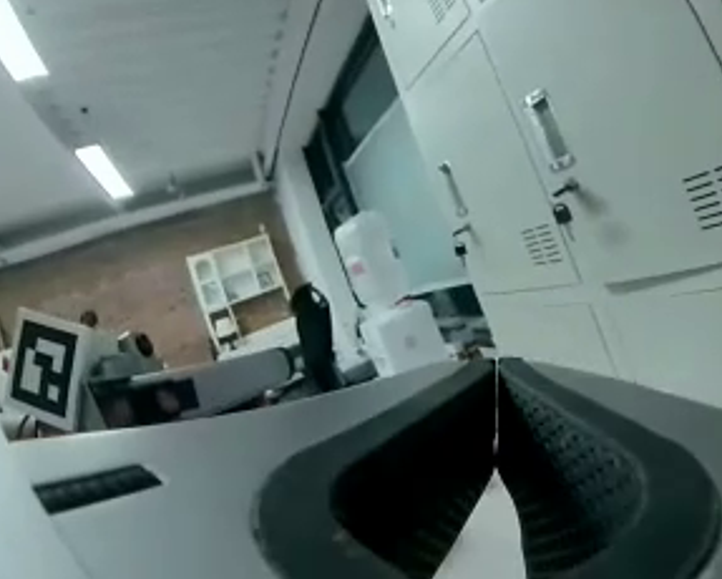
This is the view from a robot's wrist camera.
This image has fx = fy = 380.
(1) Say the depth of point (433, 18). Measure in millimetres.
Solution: The camera is 539 mm from point (433, 18).
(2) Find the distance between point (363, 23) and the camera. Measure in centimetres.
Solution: I'd say 217.9 cm.
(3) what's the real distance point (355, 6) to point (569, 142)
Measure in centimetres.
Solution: 221.6 cm
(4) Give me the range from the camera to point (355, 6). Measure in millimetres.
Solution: Depth: 1959 mm.
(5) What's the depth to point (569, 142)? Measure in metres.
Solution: Close to 0.389 m.
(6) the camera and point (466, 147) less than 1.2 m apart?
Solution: yes
